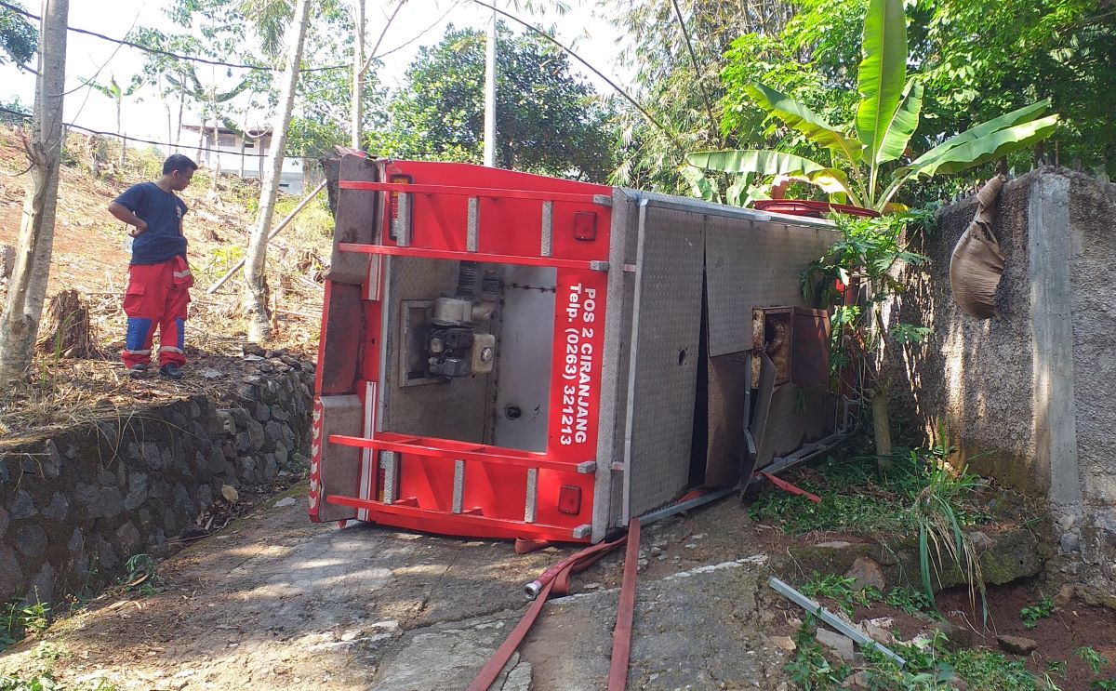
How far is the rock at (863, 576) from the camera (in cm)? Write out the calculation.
Opposite edges: (844, 576), (885, 576)
True size ≈ 22.0 cm
Size in pixels = 885 − 844 = 41 px
Focal length ≈ 810 px
Depth = focal length × true size / size in pixels = 810 × 22.0 / 41 = 434.6 cm
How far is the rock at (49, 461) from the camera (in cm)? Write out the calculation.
Opposite edges: (50, 438), (46, 478)
True size ≈ 22.0 cm
Size in pixels = √((50 − 46)² + (478 − 438)²) = 40 px
Depth = focal length × true size / size in pixels = 810 × 22.0 / 40 = 445.5 cm
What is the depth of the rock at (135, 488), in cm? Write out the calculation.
Opposite edges: (137, 471), (129, 510)
True size ≈ 24.6 cm
Size in pixels = √((137 − 129)² + (510 − 471)²) = 40 px
Depth = focal length × true size / size in pixels = 810 × 24.6 / 40 = 498.1 cm
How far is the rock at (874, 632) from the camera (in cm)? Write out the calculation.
Opposite edges: (862, 621), (892, 643)
True size ≈ 17.4 cm
Size in pixels = √((892 − 862)² + (643 − 621)²) = 37 px
Depth = focal length × true size / size in pixels = 810 × 17.4 / 37 = 380.9 cm
